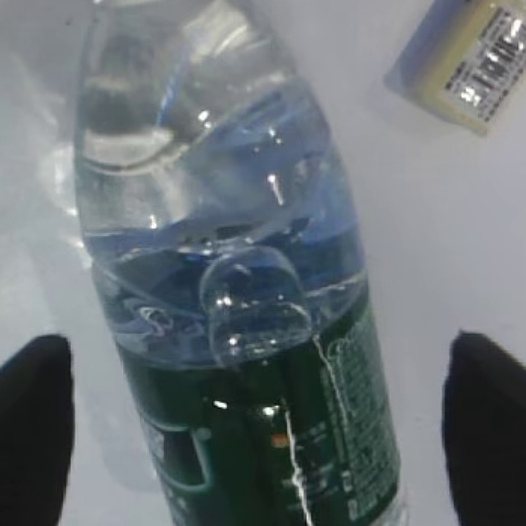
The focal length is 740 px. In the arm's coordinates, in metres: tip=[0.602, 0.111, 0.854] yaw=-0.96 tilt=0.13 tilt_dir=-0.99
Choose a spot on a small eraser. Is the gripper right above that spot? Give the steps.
Small eraser: at (498, 36)
Going straight down, the gripper lands at: (244, 311)
Offset right in the picture ≈ 0.065 m
Offset up in the picture ≈ 0.045 m
Picture right, in the arm's axes = (cos(yaw), sin(yaw)) = (cos(-0.96), sin(-0.96)) = (0.574, -0.819)
Picture up, in the arm's axes = (-sin(yaw), cos(yaw)) = (0.819, 0.574)
Move = offset right · picture right + offset up · picture up = 0.065 · (0.574, -0.819) + 0.045 · (0.819, 0.574) = (0.074, -0.027) m
Goal = tip + move = (0.602, 0.111) + (0.074, -0.027) = (0.676, 0.084) m
Distance to move = √(0.074² + (-0.027)²) = 0.079 m
Lined up (within 0.02 m)? 0.079 ≥ 0.02, so no
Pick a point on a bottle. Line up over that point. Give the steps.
Bottle: at (218, 217)
Going straight down, the gripper lands at: (244, 311)
Offset right in the picture ≈ -0.005 m
Offset up in the picture ≈ 0.018 m
Picture right, in the arm's axes = (cos(yaw), sin(yaw)) = (cos(-0.96), sin(-0.96)) = (0.574, -0.819)
Picture up, in the arm's axes = (-sin(yaw), cos(yaw)) = (0.819, 0.574)
Move = offset right · picture right + offset up · picture up = -0.005 · (0.574, -0.819) + 0.018 · (0.819, 0.574) = (0.012, 0.014) m
Goal = tip + move = (0.602, 0.111) + (0.012, 0.014) = (0.614, 0.125) m
Distance to move = √(0.012² + 0.014²) = 0.018 m
Lined up to begin with (within 0.02 m)? 0.018 < 0.02, so yes
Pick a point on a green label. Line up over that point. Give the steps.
Green label: at (274, 450)
Going straight down, the gripper lands at: (244, 311)
Offset right in the picture ≈ 0.006 m
Offset up in the picture ≈ -0.031 m
Picture right, in the arm's axes = (cos(yaw), sin(yaw)) = (cos(-0.96), sin(-0.96)) = (0.574, -0.819)
Picture up, in the arm's axes = (-sin(yaw), cos(yaw)) = (0.819, 0.574)
Move = offset right · picture right + offset up · picture up = 0.006 · (0.574, -0.819) + (-0.031) · (0.819, 0.574) = (-0.022, -0.023) m
Goal = tip + move = (0.602, 0.111) + (-0.022, -0.023) = (0.580, 0.088) m
Distance to move = √((-0.022)² + (-0.023)²) = 0.032 m
Lined up to begin with (within 0.02 m)? 0.032 ≥ 0.02, so no
